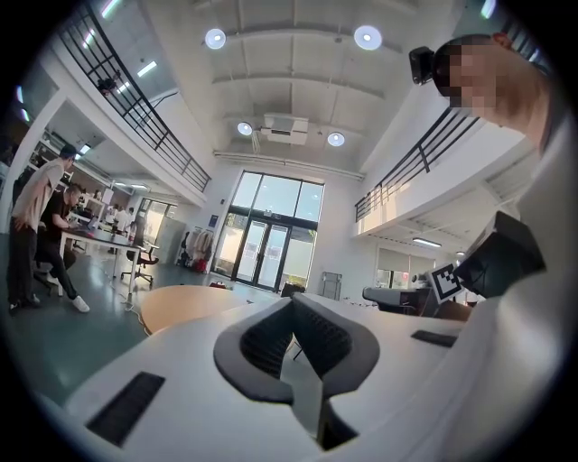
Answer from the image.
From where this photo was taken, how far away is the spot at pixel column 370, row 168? 3.9m
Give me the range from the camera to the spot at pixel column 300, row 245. 4.5m
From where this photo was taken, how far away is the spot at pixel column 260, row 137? 4.8m
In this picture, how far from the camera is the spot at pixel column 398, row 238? 3.9m
